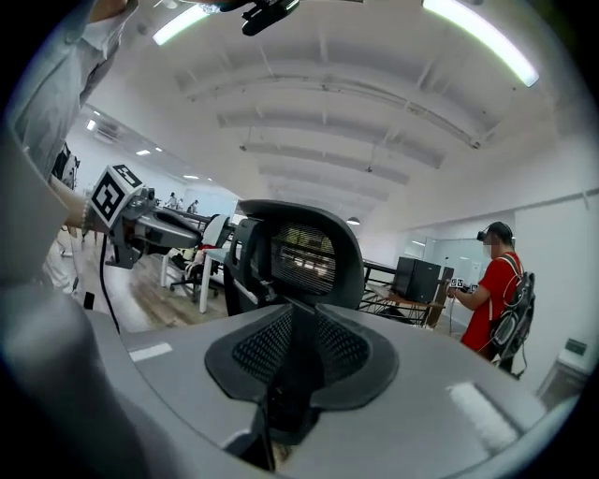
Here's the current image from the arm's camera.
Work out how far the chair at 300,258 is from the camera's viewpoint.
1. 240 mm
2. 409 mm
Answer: 1
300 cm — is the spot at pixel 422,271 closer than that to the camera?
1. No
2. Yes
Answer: 2
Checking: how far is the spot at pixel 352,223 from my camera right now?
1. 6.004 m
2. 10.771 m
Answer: 1
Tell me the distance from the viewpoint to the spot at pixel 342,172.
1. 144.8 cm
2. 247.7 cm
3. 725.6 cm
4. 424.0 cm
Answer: 4
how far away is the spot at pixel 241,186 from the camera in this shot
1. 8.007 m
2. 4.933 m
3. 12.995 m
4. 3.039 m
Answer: 2
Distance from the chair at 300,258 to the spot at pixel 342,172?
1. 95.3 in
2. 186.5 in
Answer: 2
